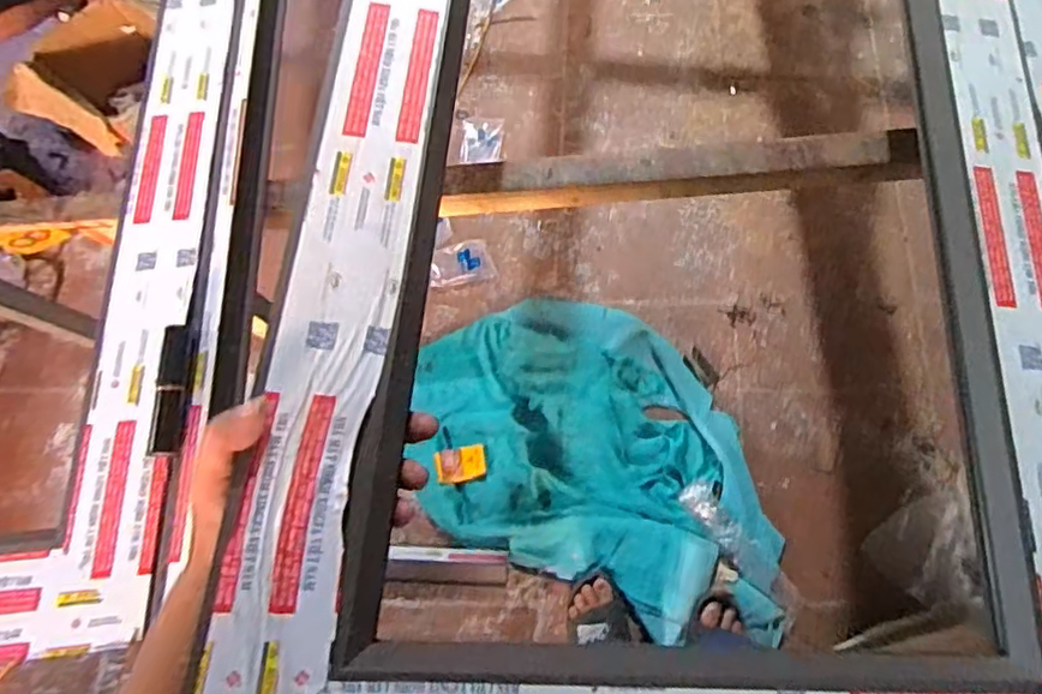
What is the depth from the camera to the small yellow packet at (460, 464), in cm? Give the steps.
Edges: (435, 470), (486, 460)
True size across the line of sight ≈ 10.3 cm
Size in the image = √((486 − 435)² + (470 − 460)²) = 52 px
Focal length ≈ 700 px
Distance from the camera = focal length × true size / size in the image = 700 × 10.3 / 52 = 138.7 cm
